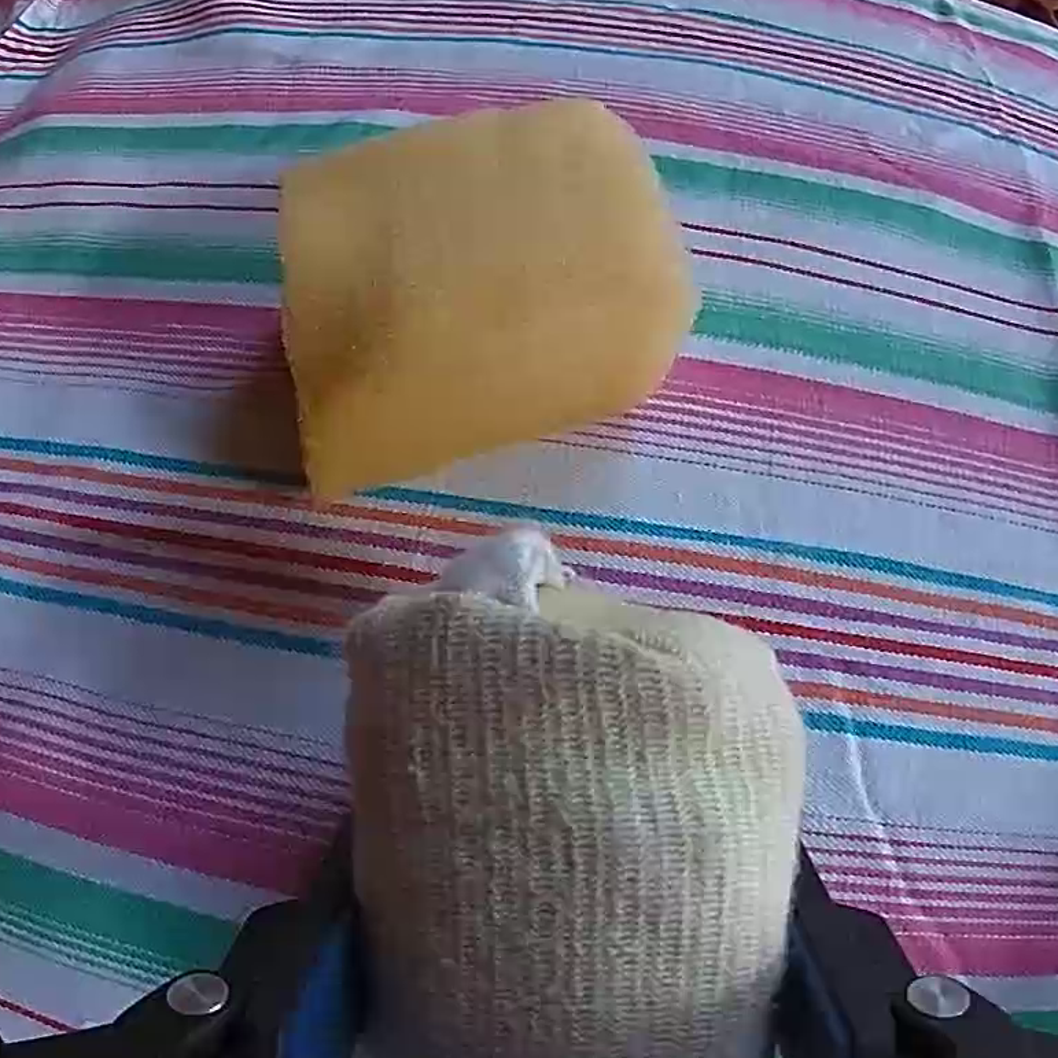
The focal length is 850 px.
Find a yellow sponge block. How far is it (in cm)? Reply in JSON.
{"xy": [487, 279], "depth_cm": 12.2}
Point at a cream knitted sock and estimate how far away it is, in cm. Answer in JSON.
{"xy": [579, 774], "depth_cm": 8.4}
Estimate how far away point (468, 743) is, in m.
0.087
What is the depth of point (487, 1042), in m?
0.080
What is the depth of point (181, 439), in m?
0.147
